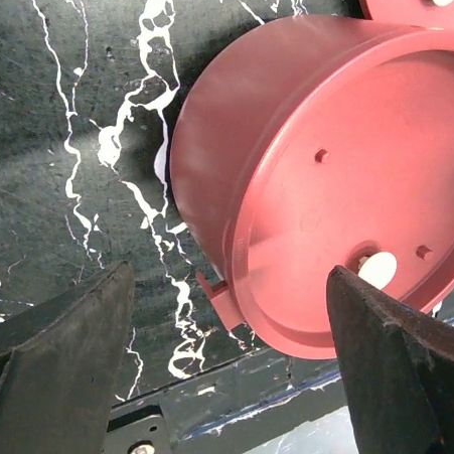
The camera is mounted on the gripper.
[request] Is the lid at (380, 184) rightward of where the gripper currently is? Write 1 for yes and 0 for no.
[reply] 1
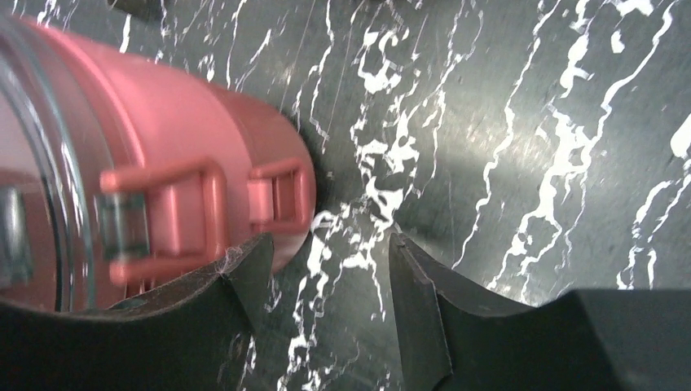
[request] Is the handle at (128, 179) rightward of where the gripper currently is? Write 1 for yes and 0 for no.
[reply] 0
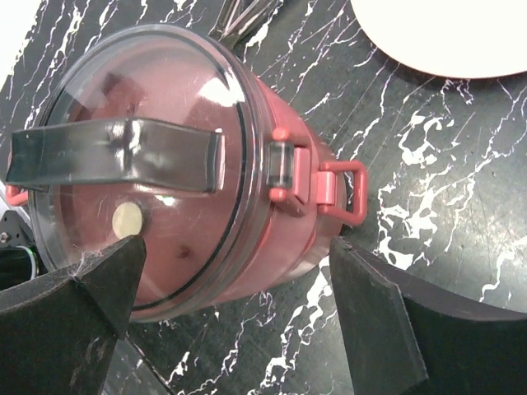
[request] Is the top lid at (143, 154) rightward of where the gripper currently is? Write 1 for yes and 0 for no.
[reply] 0
